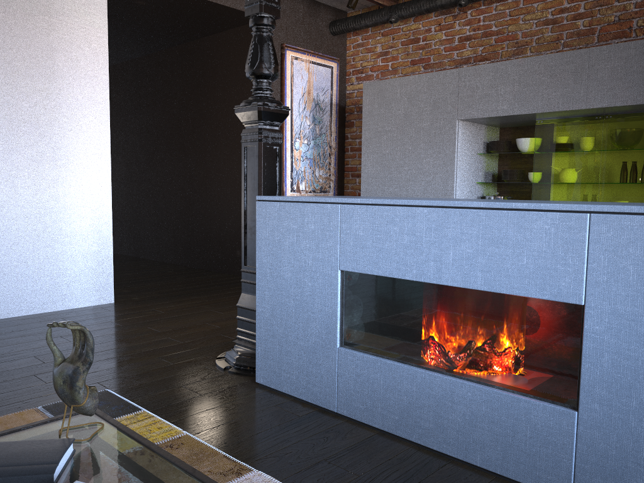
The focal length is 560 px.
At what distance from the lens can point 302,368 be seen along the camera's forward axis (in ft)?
7.43

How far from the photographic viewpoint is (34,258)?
3.78m

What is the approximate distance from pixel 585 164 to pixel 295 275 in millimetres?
2704

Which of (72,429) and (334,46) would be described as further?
(334,46)

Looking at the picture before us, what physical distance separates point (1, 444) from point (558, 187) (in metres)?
3.97

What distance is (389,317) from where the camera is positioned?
1.97m

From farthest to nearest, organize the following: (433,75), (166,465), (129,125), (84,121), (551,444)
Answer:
(129,125), (433,75), (84,121), (551,444), (166,465)

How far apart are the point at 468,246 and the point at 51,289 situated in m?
3.19

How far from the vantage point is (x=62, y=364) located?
1.04 m

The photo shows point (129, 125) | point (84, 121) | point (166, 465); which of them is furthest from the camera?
point (129, 125)

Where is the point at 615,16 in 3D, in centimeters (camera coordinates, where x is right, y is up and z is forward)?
(216, 169, 411)

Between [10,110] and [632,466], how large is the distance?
383cm

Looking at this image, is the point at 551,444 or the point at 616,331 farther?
the point at 551,444

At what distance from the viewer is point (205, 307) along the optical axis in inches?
161

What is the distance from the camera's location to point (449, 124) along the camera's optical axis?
4.32 metres

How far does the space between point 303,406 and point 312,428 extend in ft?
0.69

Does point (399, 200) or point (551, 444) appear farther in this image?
point (399, 200)

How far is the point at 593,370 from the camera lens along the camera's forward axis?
1.49 meters

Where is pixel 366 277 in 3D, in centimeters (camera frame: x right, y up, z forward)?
(16, -12, 203)

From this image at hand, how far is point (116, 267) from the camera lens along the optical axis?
6057 millimetres

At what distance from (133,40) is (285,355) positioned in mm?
4801

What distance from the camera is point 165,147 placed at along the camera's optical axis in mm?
6368

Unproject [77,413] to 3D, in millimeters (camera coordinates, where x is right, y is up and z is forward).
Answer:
(-499, -344, 1139)
